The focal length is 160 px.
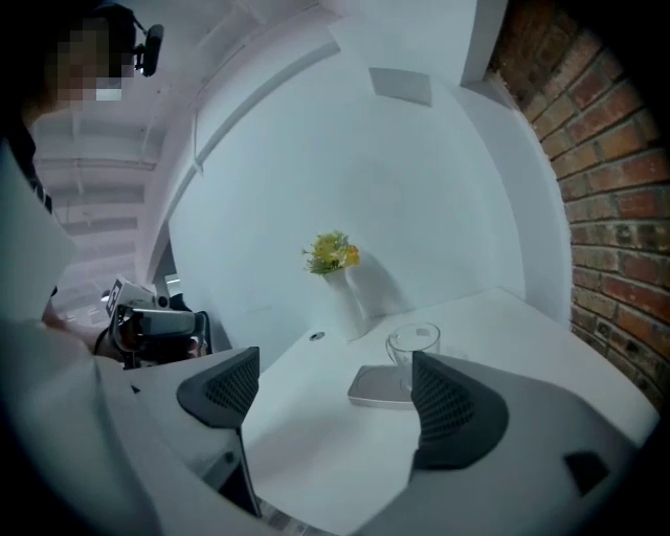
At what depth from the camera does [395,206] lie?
0.508m

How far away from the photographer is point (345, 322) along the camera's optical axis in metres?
0.481

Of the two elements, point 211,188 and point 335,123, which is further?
point 211,188

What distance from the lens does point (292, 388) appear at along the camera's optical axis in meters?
0.336

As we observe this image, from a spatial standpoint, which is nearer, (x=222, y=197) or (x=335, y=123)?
(x=335, y=123)

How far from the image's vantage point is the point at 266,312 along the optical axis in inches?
31.84

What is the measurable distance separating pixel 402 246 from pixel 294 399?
0.546 meters

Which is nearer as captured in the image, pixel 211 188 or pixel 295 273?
pixel 295 273

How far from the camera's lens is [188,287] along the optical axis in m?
1.197

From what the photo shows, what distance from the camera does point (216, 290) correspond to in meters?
0.981

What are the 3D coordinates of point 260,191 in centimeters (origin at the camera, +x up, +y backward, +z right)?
(38.9, -70.3, -37.6)

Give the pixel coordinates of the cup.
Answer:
(402, 344)

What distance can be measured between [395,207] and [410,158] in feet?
0.624

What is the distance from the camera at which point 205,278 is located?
102.3 centimetres

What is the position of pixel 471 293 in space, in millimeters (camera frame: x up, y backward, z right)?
(-87, -448, 475)

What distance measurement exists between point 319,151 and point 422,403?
2.501 ft

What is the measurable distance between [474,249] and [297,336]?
33.14 inches

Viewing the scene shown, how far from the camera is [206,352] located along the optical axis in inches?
32.44
